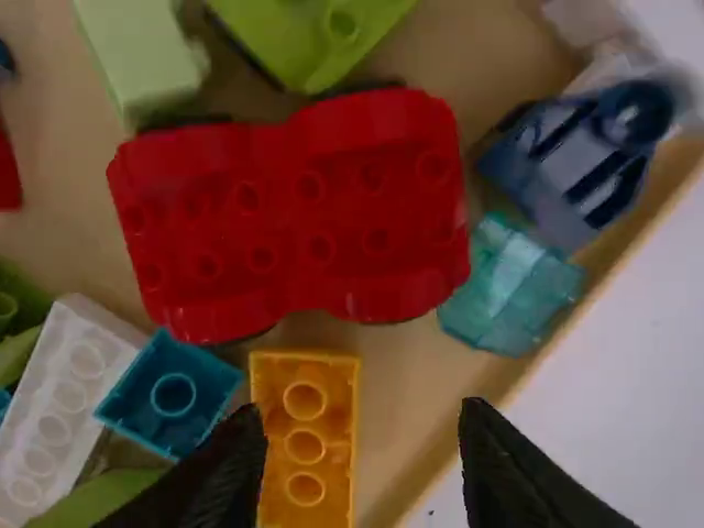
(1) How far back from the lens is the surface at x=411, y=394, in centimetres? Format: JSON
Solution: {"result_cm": 14.9}
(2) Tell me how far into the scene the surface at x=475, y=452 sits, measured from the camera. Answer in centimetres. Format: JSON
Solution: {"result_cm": 8.3}
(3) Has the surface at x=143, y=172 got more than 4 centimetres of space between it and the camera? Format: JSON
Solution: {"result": true}
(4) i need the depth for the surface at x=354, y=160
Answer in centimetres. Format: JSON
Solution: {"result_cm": 9.9}
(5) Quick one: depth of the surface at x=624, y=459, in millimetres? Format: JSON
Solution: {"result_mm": 150}
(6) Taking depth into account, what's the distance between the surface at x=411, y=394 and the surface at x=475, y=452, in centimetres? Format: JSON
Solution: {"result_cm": 6.7}
